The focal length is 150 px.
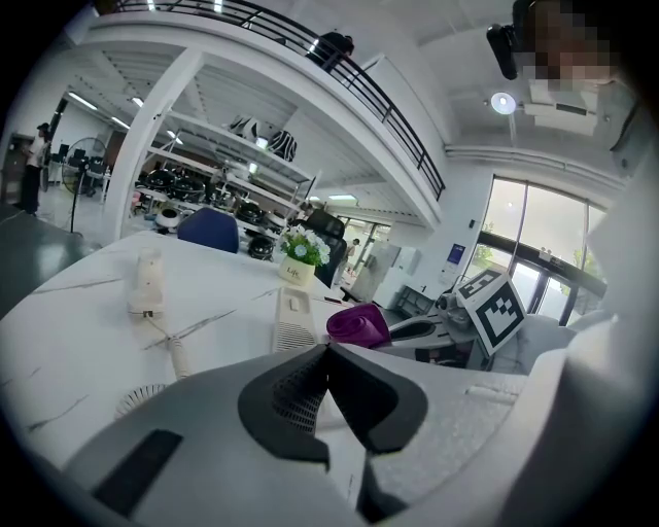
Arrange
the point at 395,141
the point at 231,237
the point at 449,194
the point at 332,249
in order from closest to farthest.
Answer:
the point at 231,237 < the point at 332,249 < the point at 395,141 < the point at 449,194

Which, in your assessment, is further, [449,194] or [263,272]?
[449,194]

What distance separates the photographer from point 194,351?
5.53 inches

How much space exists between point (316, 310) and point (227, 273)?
27.9cm

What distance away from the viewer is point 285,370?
0.232 feet

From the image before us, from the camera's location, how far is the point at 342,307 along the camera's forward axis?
30.0 centimetres

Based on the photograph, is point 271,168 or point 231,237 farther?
point 271,168

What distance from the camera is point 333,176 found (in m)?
3.76

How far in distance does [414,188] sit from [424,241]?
5.134 ft

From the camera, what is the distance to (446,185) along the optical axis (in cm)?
332.4

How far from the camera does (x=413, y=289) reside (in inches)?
137.44

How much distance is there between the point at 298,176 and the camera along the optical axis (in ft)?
6.14

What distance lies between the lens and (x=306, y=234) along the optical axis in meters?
0.51

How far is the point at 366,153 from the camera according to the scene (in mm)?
1948

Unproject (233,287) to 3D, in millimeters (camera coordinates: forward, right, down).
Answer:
(322, -214, 51)

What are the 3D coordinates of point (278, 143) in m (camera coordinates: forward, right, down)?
(1.443, -0.544, -1.371)

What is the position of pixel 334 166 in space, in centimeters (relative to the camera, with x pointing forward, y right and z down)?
(321.4, 16.2, -228.1)

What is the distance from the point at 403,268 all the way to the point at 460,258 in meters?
1.36

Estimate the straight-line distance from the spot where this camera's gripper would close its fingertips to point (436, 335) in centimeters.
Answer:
13.7

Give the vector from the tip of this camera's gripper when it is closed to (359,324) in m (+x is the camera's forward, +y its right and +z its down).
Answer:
(0.078, 0.034, 0.022)

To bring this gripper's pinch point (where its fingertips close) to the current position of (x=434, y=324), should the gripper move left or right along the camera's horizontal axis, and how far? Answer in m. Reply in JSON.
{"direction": "right", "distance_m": 0.139}

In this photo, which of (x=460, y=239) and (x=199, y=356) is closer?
(x=199, y=356)

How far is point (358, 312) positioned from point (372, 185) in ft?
11.61

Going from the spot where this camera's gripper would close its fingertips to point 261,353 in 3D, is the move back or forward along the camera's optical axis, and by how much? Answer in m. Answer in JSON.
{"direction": "forward", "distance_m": 0.083}

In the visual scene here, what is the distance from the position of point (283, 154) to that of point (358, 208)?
13.040ft

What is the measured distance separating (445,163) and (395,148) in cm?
271.9

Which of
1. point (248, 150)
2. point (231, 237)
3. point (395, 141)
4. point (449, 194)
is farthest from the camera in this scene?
point (449, 194)
